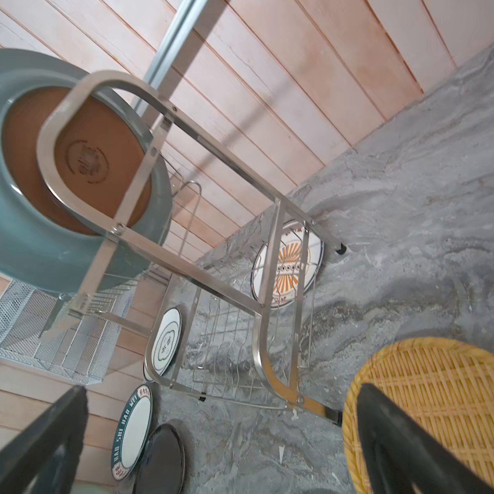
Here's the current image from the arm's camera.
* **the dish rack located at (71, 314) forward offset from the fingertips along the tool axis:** 107 millimetres
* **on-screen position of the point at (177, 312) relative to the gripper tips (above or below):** above
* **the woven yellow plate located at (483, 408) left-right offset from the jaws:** 229 millimetres right
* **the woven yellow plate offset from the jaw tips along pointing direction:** 88 millimetres
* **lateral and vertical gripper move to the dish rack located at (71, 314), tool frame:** 113 millimetres left, 55 millimetres down
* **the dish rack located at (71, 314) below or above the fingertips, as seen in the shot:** above
